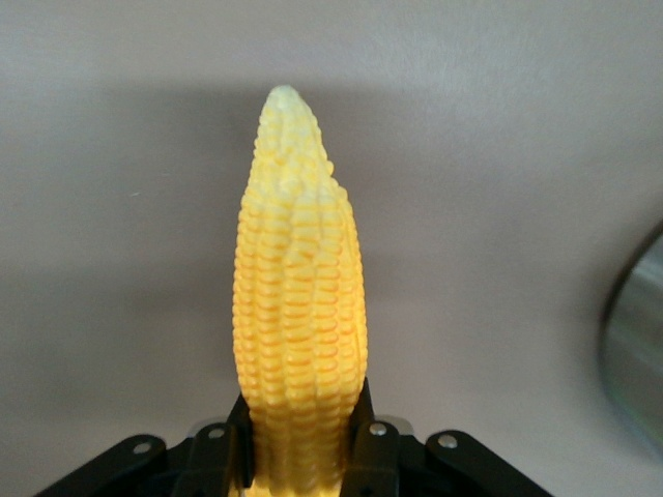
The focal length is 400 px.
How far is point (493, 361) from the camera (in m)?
0.268
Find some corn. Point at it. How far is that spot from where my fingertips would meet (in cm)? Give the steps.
Where the fingertips would meet: at (307, 396), depth ≈ 16.4 cm
Corn: at (297, 289), depth ≈ 12.1 cm
Ahead = object depth - fingertip depth = 12.1 - 16.4 = -4.3 cm
Right of the fingertips ≈ 0.0 cm
Down from the fingertips ≈ -4.8 cm
Straight-line distance = sqrt(ahead^2 + right^2 + down^2) = sqrt((-4.3)^2 + 0.0^2 + (-4.8)^2) = 6.4 cm
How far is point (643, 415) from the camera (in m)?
0.218
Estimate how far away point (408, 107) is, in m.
0.216
